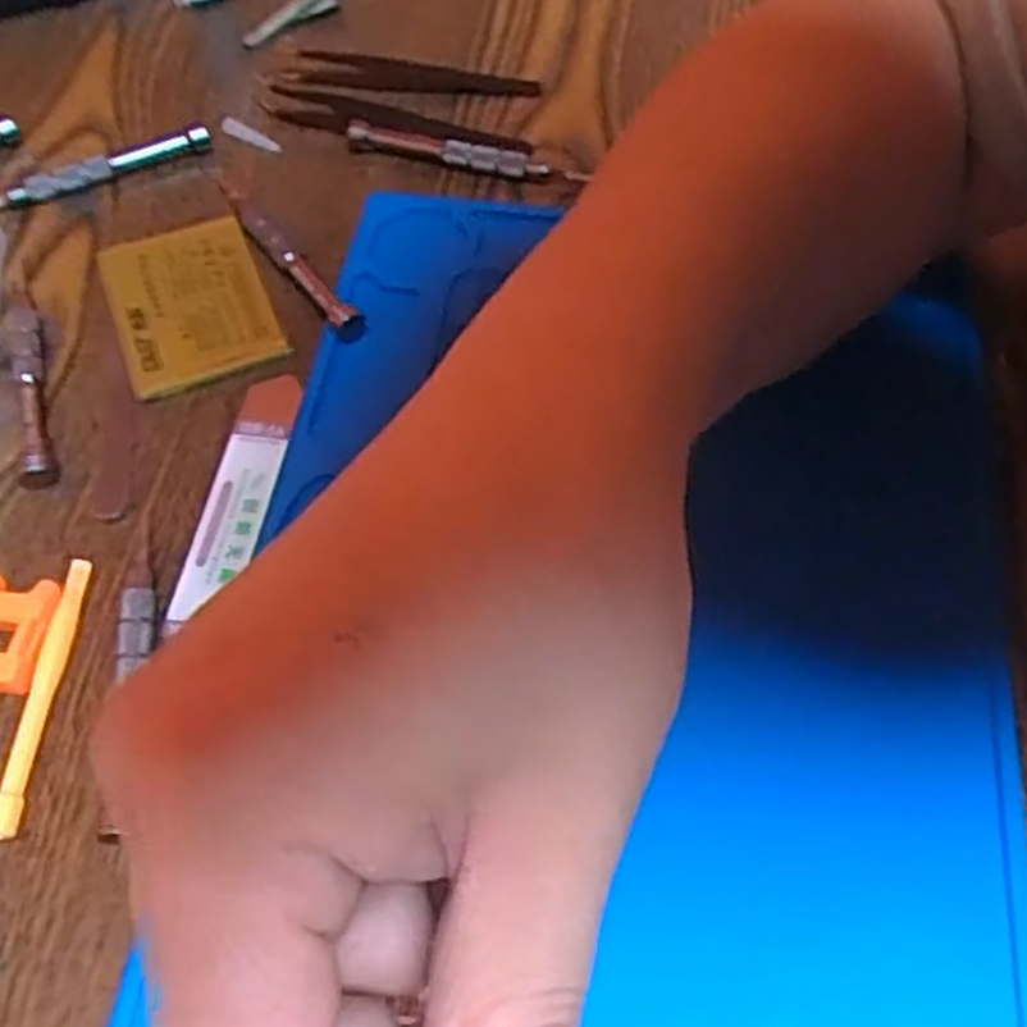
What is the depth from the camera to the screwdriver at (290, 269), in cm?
37.5
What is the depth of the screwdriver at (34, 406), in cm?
34.9
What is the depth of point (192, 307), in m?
0.37
